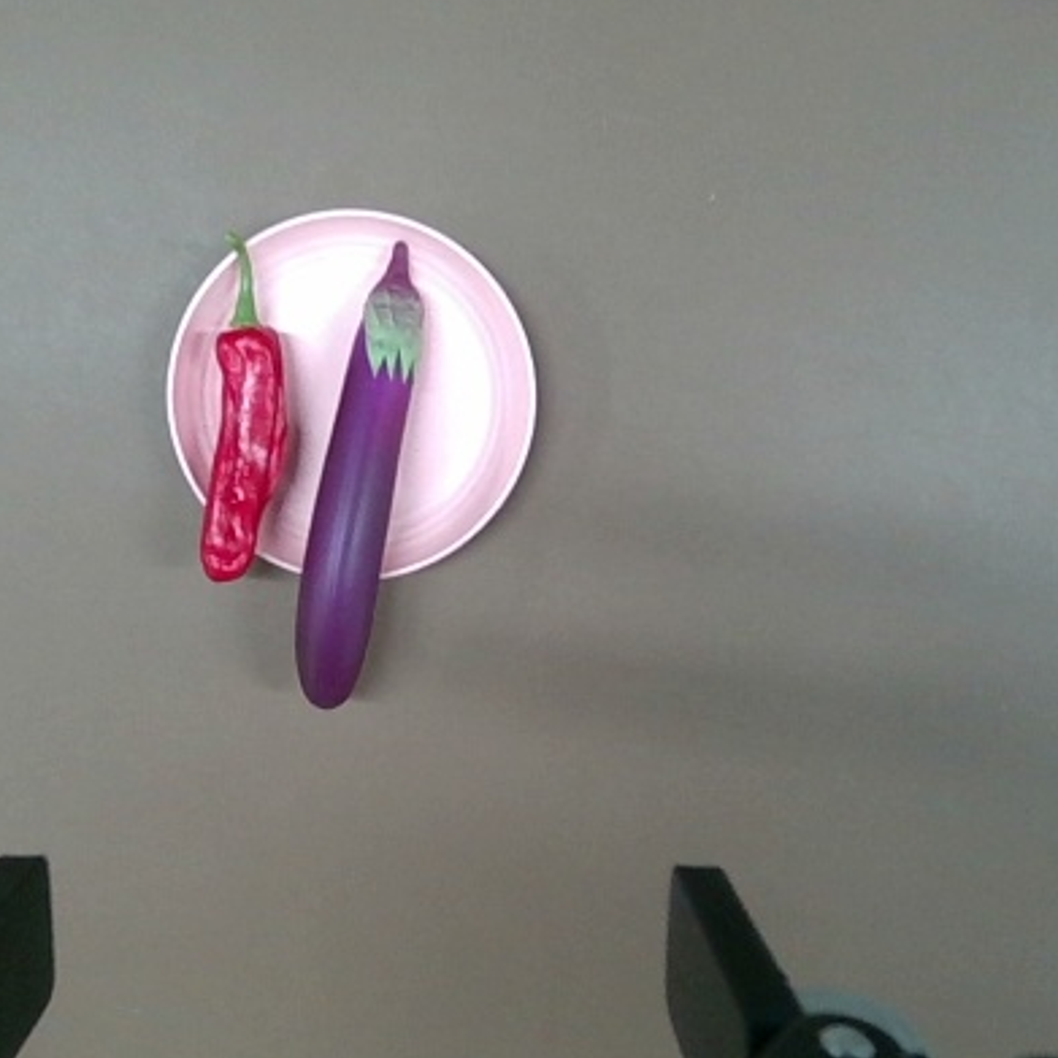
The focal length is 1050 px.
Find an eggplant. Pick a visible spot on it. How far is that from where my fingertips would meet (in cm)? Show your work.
Where the fingertips would meet: at (362, 927), depth ≈ 16.4 cm
Eggplant: at (355, 493), depth ≈ 54.1 cm
Forward = object depth - fingertip depth = 54.1 - 16.4 = 37.7 cm
Right of the fingertips ≈ -2.7 cm
Down from the fingertips ≈ -8.1 cm
Distance = √(forward² + right² + down²) = √(37.7² + (-2.7)² + (-8.1)²) = 38.7 cm
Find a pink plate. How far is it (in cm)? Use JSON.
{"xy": [320, 261], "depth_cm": 57.3}
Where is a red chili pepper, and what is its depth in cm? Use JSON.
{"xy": [247, 350], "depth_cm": 54.4}
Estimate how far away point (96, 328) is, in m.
0.586
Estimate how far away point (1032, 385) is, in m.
0.589
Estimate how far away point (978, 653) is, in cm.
60.6
